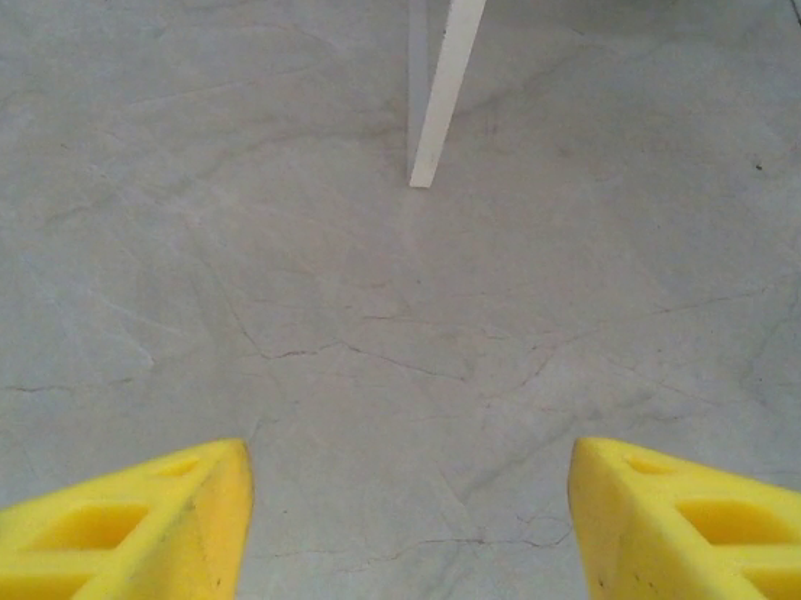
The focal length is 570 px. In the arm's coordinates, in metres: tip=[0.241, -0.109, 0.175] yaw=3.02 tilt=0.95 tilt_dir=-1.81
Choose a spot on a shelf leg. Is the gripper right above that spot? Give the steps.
Shelf leg: pixel (449, 48)
Where the gripper would land: (348, 519)
Offset right in the picture ≈ 0.026 m
Offset up in the picture ≈ 0.155 m
Picture right, in the arm's axes = (cos(yaw), sin(yaw)) = (cos(3.02), sin(3.02)) = (-0.993, 0.121)
Picture up, in the arm's axes = (-sin(yaw), cos(yaw)) = (-0.121, -0.993)
Move = offset right × picture right + offset up × picture up = 0.026 × (-0.993, 0.121) + 0.155 × (-0.121, -0.993) = (-0.045, -0.151) m
Goal = tip + move = (0.241, -0.109) + (-0.045, -0.151) = (0.196, -0.260) m
Distance to move = √((-0.045)² + (-0.151)²) = 0.158 m
Lined up (within 0.02 m)? 0.158 ≥ 0.02, so no
